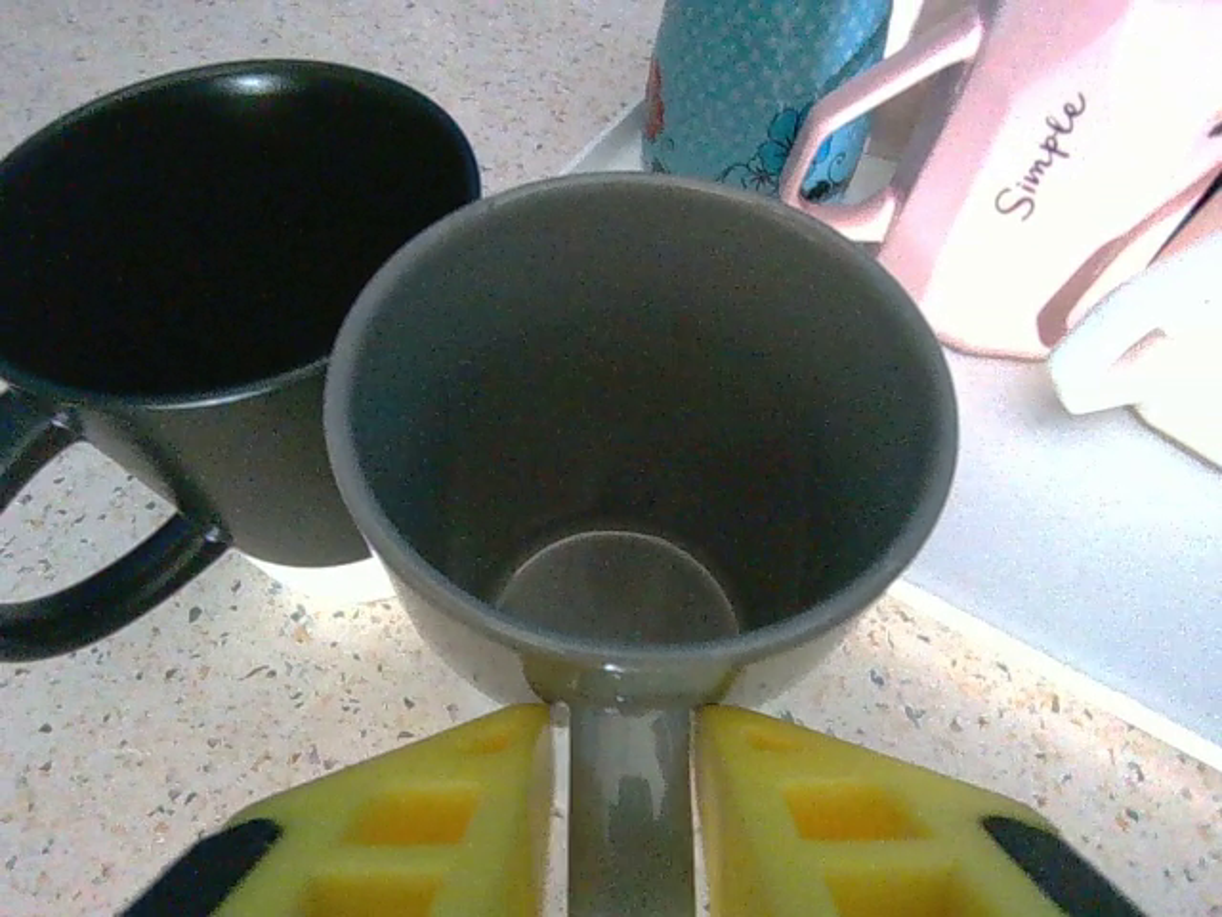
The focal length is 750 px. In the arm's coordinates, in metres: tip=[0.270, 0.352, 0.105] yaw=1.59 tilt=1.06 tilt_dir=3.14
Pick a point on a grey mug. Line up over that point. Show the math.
Grey mug: at (642, 430)
Where the gripper would land: (625, 744)
Gap right in the picture ≈ 0.005 m
Gap up in the picture ≈ 0.070 m
Picture right, in the arm's axes = (cos(yaw), sin(yaw)) = (cos(1.59), sin(1.59)) = (-0.019, 1.000)
Picture up, in the arm's axes = (-sin(yaw), cos(yaw)) = (-1.000, -0.019)
Move = gap right × picture right + gap up × picture up = 0.005 × (-0.019, 1.000) + 0.070 × (-1.000, -0.019) = (-0.070, 0.004) m
New position = tip + move = (0.270, 0.352) + (-0.070, 0.004) = (0.200, 0.356) m
Length of the move = √((-0.070)² + 0.004²) = 0.070 m
Lined up to begin with (within 0.02 m)? 0.070 ≥ 0.02, so no
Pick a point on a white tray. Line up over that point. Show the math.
White tray: at (1075, 539)
Where the gripper would land: (625, 744)
Gap right in the picture ≈ 0.132 m
Gap up in the picture ≈ 0.077 m
Picture right, in the arm's axes = (cos(yaw), sin(yaw)) = (cos(1.59), sin(1.59)) = (-0.019, 1.000)
Picture up, in the arm's axes = (-sin(yaw), cos(yaw)) = (-1.000, -0.019)
Move = gap right × picture right + gap up × picture up = 0.132 × (-0.019, 1.000) + 0.077 × (-1.000, -0.019) = (-0.080, 0.131) m
New position = tip + move = (0.270, 0.352) + (-0.080, 0.131) = (0.190, 0.483) m
Length of the move = √((-0.080)² + 0.131²) = 0.153 m
Lined up to begin with (within 0.02 m)? 0.153 ≥ 0.02, so no
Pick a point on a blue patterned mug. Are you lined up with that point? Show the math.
Blue patterned mug: at (739, 67)
Where the gripper would land: (625, 744)
Gap right in the picture ≈ 0.039 m
Gap up in the picture ≈ 0.205 m
Picture right, in the arm's axes = (cos(yaw), sin(yaw)) = (cos(1.59), sin(1.59)) = (-0.019, 1.000)
Picture up, in the arm's axes = (-sin(yaw), cos(yaw)) = (-1.000, -0.019)
Move = gap right × picture right + gap up × picture up = 0.039 × (-0.019, 1.000) + 0.205 × (-1.000, -0.019) = (-0.206, 0.035) m
New position = tip + move = (0.270, 0.352) + (-0.206, 0.035) = (0.064, 0.387) m
Length of the move = √((-0.206)² + 0.035²) = 0.209 m
Lined up (within 0.02 m)? 0.209 ≥ 0.02, so no
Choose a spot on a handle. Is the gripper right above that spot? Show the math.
Handle: at (62, 621)
Where the gripper would land: (625, 744)
Gap right in the picture ≈ -0.105 m
Gap up in the picture ≈ 0.032 m
Picture right, in the arm's axes = (cos(yaw), sin(yaw)) = (cos(1.59), sin(1.59)) = (-0.019, 1.000)
Picture up, in the arm's axes = (-sin(yaw), cos(yaw)) = (-1.000, -0.019)
Move = gap right × picture right + gap up × picture up = -0.105 × (-0.019, 1.000) + 0.032 × (-1.000, -0.019) = (-0.030, -0.106) m
New position = tip + move = (0.270, 0.352) + (-0.030, -0.106) = (0.240, 0.246) m
Length of the move = √((-0.030)² + (-0.106)²) = 0.110 m
Lined up (within 0.02 m)? 0.110 ≥ 0.02, so no
